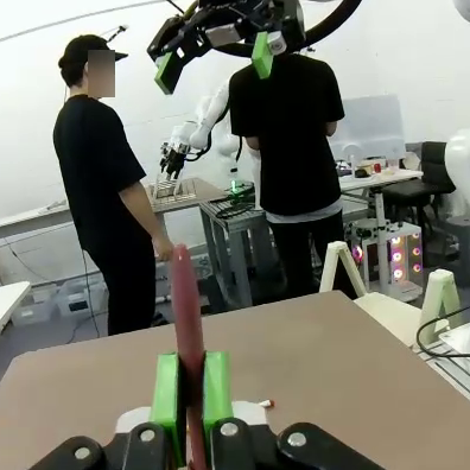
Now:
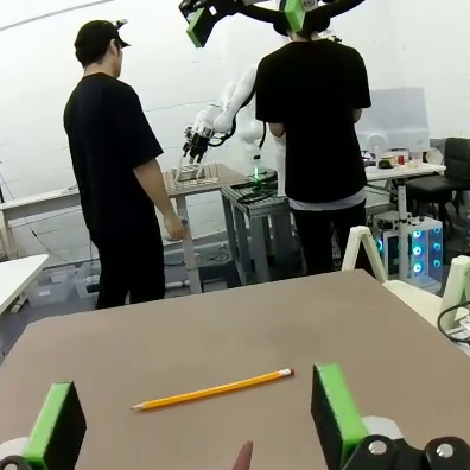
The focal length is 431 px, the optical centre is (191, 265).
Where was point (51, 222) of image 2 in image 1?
[31, 241]
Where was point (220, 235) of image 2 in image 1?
[199, 248]
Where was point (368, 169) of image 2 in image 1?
[344, 178]
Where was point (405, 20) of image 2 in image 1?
[378, 26]
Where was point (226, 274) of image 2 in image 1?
[207, 289]
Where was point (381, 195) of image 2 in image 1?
[359, 203]
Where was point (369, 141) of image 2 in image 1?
[345, 151]
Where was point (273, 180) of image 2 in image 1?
[251, 193]
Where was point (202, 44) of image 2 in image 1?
[171, 91]
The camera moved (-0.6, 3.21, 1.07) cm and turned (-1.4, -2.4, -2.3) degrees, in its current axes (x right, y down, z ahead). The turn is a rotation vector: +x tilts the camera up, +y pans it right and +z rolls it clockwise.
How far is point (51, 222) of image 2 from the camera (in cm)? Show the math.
Same point in image 1: (31, 241)
Lens distortion: too large to triangulate
Depth by eye ≈ 427.1 cm
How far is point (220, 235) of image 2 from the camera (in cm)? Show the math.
Same point in image 1: (199, 248)
Lens distortion: small
With the camera's turn undone = (199, 248) rotated by (1.4, 2.4, 2.3) degrees = (218, 238)
Parallax in y = 238 − 235 = 3 px, too small to triangulate
Depth by eye ≈ 442.9 cm
